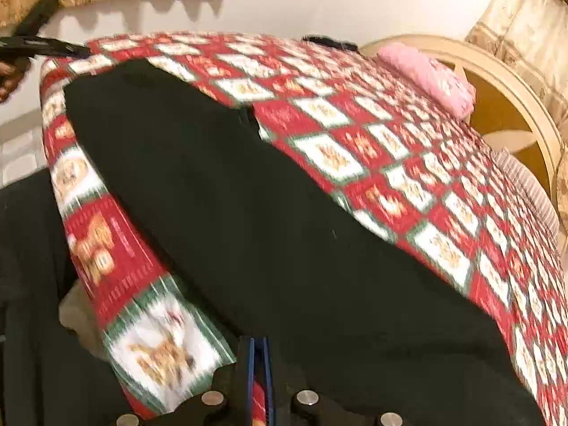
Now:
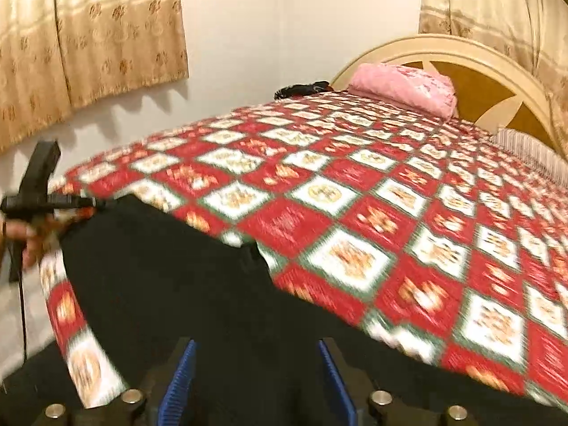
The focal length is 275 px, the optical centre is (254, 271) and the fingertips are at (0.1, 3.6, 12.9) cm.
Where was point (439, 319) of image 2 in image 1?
[396, 222]
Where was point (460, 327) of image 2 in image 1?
[413, 234]
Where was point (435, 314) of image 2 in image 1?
[394, 218]
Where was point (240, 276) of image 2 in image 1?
[236, 127]
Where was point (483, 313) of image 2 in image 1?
[436, 238]
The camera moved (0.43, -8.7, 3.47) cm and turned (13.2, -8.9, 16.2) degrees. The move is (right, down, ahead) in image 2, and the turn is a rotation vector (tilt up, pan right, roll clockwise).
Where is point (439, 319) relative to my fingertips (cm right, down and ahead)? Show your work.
Same point in image 1: (396, 222)
Lens distortion: too large to triangulate
Estimated depth ≈ 21.4 cm
Right of the camera ≈ 17.6 cm
Down from the camera ≈ 4.6 cm
Offset = (right, down, depth) - fingertips = (17.6, 4.6, 21.4) - (0.1, 3.6, 12.9) = (17.5, 1.0, 8.5) cm
Between the fingers? no
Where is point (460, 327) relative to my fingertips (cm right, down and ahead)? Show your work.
Same point in image 1: (413, 234)
Lens distortion: too large to triangulate
Estimated depth ≈ 20.0 cm
Right of the camera ≈ 19.5 cm
Down from the camera ≈ 5.3 cm
Offset = (right, down, depth) - fingertips = (19.5, 5.3, 20.0) - (0.1, 3.6, 12.9) = (19.4, 1.7, 7.1) cm
Between the fingers? no
